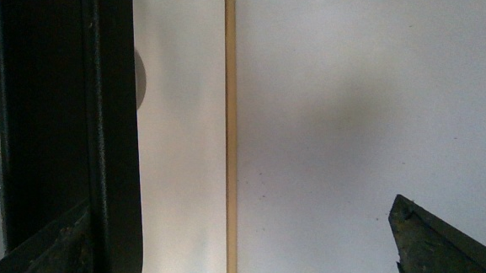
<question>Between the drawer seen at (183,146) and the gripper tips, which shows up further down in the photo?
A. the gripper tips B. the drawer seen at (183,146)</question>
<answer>A. the gripper tips</answer>
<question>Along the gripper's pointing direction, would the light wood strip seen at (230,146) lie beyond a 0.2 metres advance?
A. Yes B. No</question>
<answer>B. No</answer>
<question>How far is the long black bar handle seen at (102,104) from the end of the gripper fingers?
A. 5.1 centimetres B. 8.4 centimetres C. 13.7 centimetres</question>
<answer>A. 5.1 centimetres</answer>
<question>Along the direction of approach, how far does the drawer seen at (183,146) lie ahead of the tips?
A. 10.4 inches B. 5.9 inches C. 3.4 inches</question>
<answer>C. 3.4 inches</answer>
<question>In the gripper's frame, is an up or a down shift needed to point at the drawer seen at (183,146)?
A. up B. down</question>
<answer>B. down</answer>
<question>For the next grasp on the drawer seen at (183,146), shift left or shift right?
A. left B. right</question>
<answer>A. left</answer>
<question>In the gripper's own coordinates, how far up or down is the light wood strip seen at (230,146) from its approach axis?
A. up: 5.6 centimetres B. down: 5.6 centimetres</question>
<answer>B. down: 5.6 centimetres</answer>
